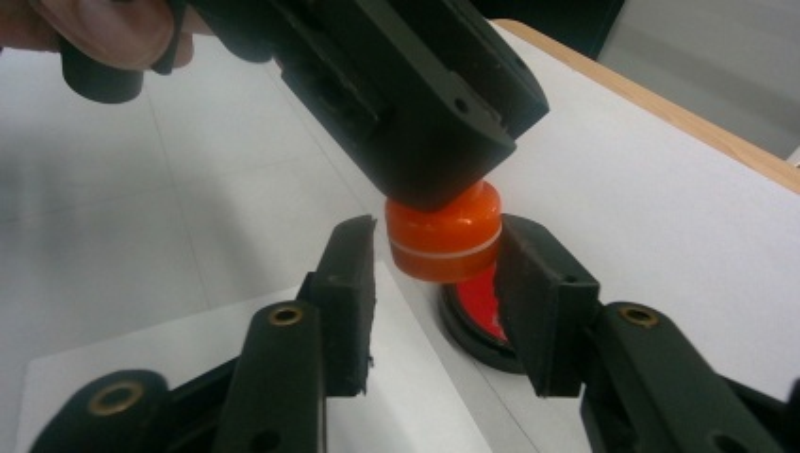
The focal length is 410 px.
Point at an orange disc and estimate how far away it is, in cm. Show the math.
Pixel: (442, 240)
Edges: (391, 247), (500, 225)
Size in the image = √((500 − 391)² + (247 − 225)²) = 111 px
Physical size ≈ 2.7 cm
Distance from the camera = focal length × physical size / size in the image = 410 × 2.7 / 111 = 10.0 cm
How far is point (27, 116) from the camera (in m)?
0.27
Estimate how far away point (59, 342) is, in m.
0.16
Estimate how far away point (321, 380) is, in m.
0.06
